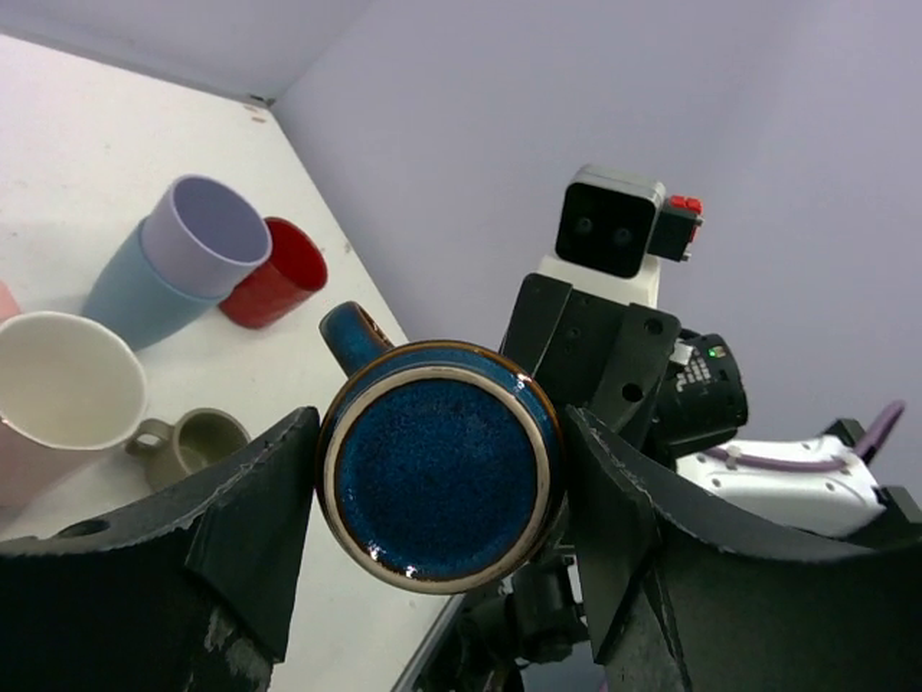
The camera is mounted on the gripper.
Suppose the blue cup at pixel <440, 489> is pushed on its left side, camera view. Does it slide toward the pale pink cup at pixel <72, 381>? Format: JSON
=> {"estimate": "no"}
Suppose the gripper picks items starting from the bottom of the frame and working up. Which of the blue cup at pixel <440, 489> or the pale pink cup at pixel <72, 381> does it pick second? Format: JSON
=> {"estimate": "the pale pink cup"}
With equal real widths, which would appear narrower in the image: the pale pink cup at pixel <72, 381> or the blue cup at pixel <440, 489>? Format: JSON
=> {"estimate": "the pale pink cup"}
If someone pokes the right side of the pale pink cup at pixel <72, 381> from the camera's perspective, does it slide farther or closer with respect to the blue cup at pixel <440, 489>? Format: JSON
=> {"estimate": "farther"}
